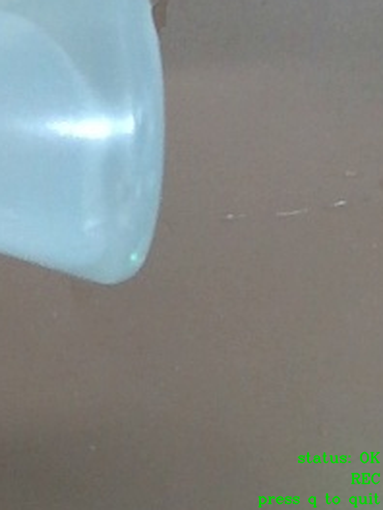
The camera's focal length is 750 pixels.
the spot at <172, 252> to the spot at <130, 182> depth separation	11.5 inches.
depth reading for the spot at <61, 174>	4.9 inches.
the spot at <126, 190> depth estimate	5.1 inches.
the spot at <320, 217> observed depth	16.7 inches.
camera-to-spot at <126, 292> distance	16.9 inches.
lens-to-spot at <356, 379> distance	18.9 inches.
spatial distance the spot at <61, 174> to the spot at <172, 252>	11.7 inches.
